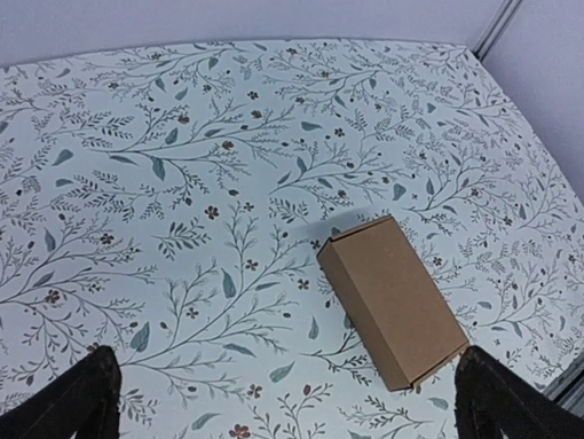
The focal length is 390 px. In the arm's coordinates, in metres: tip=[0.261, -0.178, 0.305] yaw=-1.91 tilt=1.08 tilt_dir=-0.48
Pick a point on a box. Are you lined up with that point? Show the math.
Box: pixel (409, 329)
Going straight down, the gripper lands at: (209, 404)
Offset right in the picture ≈ 0.194 m
Offset up in the picture ≈ 0.076 m
Picture right, in the arm's axes = (cos(yaw), sin(yaw)) = (cos(-1.91), sin(-1.91)) = (-0.333, -0.943)
Picture up, in the arm's axes = (-sin(yaw), cos(yaw)) = (0.943, -0.333)
Move = offset right × picture right + offset up × picture up = 0.194 × (-0.333, -0.943) + 0.076 × (0.943, -0.333) = (0.007, -0.208) m
Target = tip + move = (0.261, -0.178) + (0.007, -0.208) = (0.268, -0.386) m
Distance to move = √(0.007² + (-0.208)²) = 0.208 m
Lined up (within 0.02 m)? 0.208 ≥ 0.02, so no
